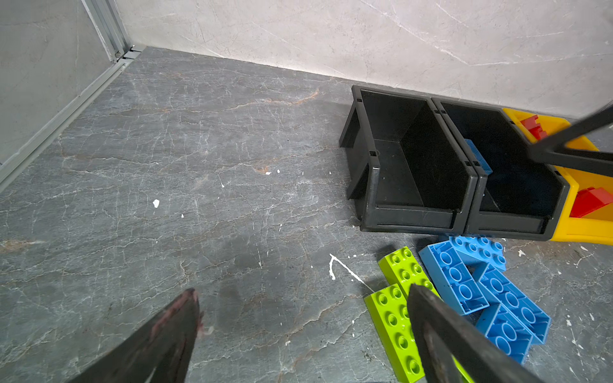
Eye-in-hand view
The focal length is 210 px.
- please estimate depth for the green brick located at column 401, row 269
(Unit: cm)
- Roughly 22.2 cm
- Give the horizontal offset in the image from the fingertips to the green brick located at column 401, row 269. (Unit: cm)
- 10.0 cm to the right
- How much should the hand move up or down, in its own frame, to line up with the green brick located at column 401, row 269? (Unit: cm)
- 8.6 cm down
